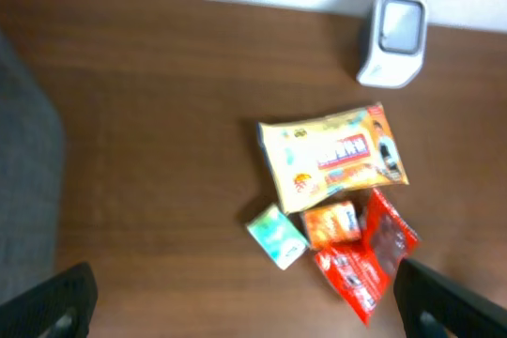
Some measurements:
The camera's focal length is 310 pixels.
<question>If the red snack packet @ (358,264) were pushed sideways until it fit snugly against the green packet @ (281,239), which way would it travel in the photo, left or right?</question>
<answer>left</answer>
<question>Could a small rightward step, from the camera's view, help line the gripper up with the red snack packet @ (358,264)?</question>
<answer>yes</answer>
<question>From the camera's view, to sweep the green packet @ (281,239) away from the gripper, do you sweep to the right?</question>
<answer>yes</answer>
